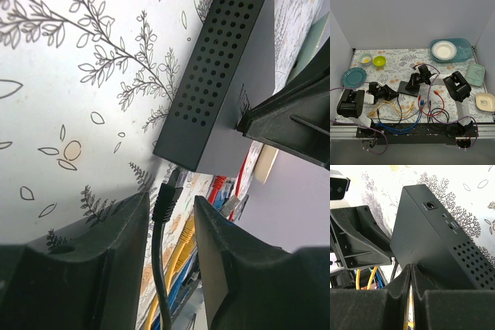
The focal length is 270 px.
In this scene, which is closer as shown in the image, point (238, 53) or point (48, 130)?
point (48, 130)

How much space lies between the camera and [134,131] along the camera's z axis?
0.389 ft

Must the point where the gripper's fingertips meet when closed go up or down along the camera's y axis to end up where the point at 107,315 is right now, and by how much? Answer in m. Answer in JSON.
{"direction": "down", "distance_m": 0.018}

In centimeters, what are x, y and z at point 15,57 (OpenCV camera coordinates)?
(-3.4, -2.5, 6.2)

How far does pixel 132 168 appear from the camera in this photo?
13.0 centimetres

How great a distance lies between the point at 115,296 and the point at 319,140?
0.193m

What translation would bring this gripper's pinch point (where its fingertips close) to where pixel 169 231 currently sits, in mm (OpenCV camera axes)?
(1, 37, 79)

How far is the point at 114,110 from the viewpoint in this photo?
10.1 cm

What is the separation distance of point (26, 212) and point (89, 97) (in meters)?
0.040

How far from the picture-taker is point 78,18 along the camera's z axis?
7.2 cm

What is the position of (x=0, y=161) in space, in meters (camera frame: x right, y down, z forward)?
(-0.042, -0.001, 0.069)

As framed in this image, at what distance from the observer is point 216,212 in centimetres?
11.3

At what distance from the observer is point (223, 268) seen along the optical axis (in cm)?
5.7

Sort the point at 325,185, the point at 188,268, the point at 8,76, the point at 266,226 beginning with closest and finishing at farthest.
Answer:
1. the point at 8,76
2. the point at 188,268
3. the point at 325,185
4. the point at 266,226

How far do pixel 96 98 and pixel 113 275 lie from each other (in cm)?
5.6

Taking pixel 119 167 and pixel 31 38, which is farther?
pixel 119 167

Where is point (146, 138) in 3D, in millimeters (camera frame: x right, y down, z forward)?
(-9, -13, 130)

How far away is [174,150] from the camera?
138mm

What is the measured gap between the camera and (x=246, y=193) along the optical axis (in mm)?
808

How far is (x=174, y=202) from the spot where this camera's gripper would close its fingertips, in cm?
0.6

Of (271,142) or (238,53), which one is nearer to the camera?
(238,53)

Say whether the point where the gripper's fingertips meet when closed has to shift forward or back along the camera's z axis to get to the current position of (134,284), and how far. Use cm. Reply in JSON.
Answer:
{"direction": "back", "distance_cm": 5.3}

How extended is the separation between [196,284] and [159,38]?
507 millimetres

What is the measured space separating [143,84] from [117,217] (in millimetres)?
54

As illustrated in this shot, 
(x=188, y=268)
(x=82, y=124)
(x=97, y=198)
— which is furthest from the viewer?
(x=188, y=268)

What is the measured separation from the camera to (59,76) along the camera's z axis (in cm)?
7.4

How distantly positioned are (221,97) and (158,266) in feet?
0.349
